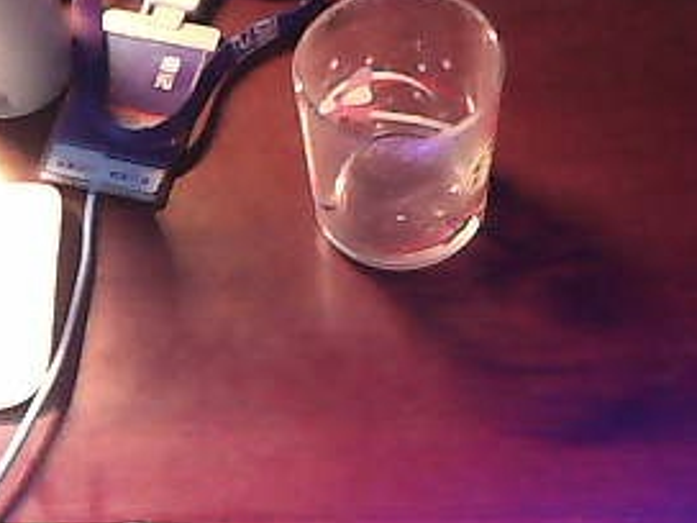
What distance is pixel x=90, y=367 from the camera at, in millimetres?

480 mm

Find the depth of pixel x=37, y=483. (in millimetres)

454 mm

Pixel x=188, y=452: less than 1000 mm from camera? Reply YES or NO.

YES

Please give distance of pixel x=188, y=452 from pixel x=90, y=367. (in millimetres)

58 mm

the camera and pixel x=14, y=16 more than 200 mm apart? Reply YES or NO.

YES

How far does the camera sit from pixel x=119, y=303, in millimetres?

495 mm

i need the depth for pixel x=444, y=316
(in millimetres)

486 mm

